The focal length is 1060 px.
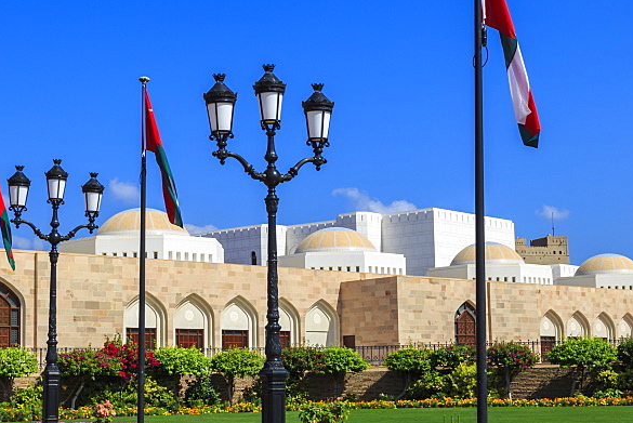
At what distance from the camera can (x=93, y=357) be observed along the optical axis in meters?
32.7

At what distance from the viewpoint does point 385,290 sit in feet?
148

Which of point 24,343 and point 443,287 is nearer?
point 24,343

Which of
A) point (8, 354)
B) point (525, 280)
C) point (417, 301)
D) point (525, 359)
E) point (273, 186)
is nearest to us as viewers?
point (273, 186)

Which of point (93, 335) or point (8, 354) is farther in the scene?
point (93, 335)

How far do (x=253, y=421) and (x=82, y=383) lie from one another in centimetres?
829

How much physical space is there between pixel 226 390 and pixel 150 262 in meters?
6.15

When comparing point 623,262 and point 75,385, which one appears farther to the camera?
point 623,262

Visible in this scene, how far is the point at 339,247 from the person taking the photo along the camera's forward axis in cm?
5763

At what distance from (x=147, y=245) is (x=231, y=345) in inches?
258

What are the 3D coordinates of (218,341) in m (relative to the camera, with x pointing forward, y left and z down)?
(42.00, 3.92, 5.17)

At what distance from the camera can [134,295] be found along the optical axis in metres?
39.9

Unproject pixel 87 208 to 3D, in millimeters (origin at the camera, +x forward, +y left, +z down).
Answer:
(17189, 3731, -52)

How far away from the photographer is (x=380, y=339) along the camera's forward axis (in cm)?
4481

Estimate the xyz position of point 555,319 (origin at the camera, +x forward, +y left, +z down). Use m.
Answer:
(52.33, -11.77, 5.33)

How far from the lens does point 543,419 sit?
25.2m

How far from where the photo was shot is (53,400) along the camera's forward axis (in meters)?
18.0

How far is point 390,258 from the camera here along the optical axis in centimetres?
5717

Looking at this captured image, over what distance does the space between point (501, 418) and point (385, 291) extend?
62.6 ft

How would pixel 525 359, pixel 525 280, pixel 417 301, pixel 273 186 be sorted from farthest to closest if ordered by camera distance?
1. pixel 525 280
2. pixel 417 301
3. pixel 525 359
4. pixel 273 186

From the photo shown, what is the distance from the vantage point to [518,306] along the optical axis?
161ft

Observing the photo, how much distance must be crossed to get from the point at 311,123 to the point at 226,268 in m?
30.1

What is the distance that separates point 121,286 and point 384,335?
11.7 m
